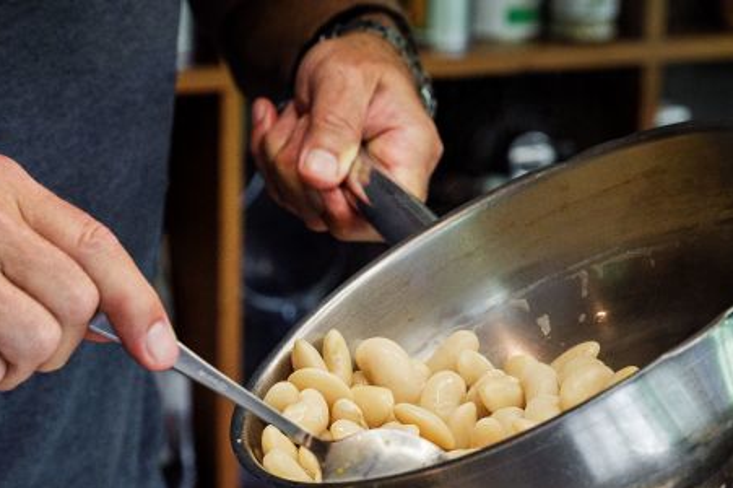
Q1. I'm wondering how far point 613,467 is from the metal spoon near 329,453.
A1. 11.4cm

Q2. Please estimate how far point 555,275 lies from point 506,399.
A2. 8.9cm

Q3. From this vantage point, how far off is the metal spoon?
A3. 91.5cm

